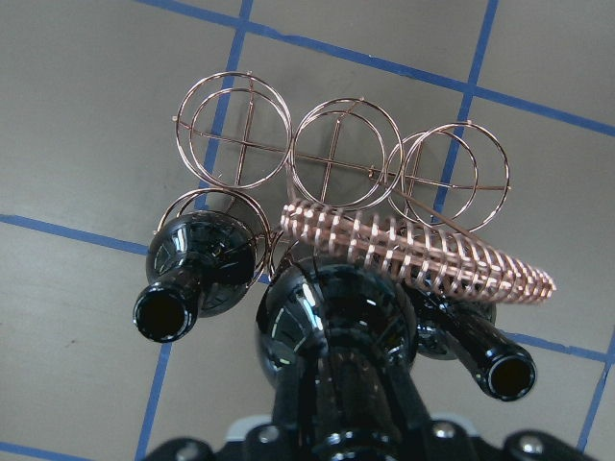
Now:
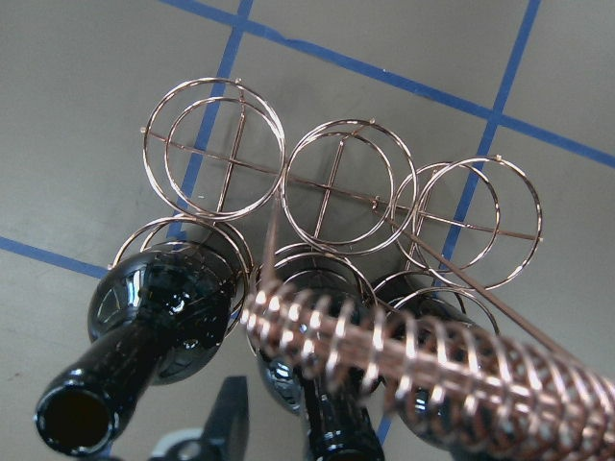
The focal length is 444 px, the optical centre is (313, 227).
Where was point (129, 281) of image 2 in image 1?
[174, 237]
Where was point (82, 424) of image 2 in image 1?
[166, 319]
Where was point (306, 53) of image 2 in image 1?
[301, 45]
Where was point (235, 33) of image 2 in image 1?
[239, 33]
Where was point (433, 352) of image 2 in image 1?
[405, 237]
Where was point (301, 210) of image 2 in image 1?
[307, 182]
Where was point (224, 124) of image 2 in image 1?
[235, 112]
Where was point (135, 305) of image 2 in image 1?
[182, 251]
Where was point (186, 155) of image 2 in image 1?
[205, 140]
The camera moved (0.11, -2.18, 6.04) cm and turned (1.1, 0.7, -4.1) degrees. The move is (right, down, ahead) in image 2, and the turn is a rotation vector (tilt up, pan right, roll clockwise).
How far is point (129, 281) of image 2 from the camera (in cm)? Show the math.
Same point in image 1: (174, 237)
Lens distortion: small
Corrected for the turn = (174, 237) rotated by (-1.1, -0.7, 4.1) degrees = (167, 235)
Shift in y = 235 - 281 = -46 px
Pixels from centre = 235 - 227 = 8 px
Depth = (focal length * move down - pixels from centre * move ahead) / shift = (444 * (-2.18) - 8 * 6.04) / (-46) = (-967.92 - 48.32) / (-46) = -1016.24 / (-46) = 22.1 cm
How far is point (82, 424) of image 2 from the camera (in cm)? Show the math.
Same point in image 1: (166, 319)
Lens distortion: small
Corrected for the turn = (166, 319) rotated by (-1.1, -0.7, 4.1) degrees = (153, 317)
Shift in y = 317 - 424 = -107 px
Pixels from centre = 317 - 227 = 90 px
Depth = (focal length * move down - pixels from centre * move ahead) / shift = (444 * (-2.18) - 90 * 6.04) / (-107) = (-967.92 - 543.6) / (-107) = -1511.52 / (-107) = 14.1 cm
